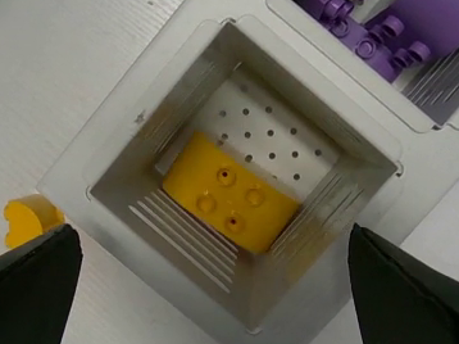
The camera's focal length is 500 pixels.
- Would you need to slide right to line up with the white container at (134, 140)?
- no
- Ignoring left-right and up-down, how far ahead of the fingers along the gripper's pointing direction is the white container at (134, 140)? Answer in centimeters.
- ~3.7 cm
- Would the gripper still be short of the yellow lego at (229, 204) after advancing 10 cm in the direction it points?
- no
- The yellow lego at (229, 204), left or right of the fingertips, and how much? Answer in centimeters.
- 0.3 cm to the right
